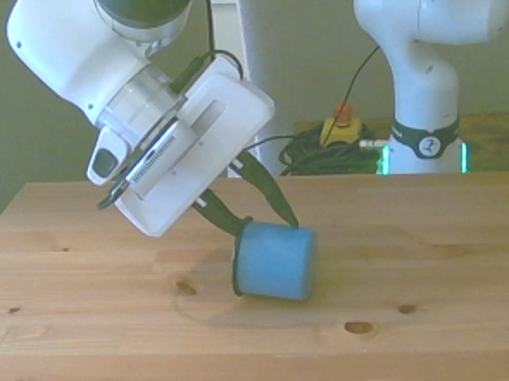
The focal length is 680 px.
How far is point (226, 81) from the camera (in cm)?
66.6
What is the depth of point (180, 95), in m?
0.69
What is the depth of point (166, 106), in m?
0.67
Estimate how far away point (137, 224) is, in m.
0.73
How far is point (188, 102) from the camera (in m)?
0.68
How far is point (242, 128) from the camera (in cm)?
68.2
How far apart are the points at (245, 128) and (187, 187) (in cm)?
9.1
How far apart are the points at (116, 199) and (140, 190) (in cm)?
2.6
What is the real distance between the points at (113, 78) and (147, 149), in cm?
7.6
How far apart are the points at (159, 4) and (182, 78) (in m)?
0.10
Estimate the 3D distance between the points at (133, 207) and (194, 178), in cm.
7.6
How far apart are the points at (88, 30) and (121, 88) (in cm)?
6.3
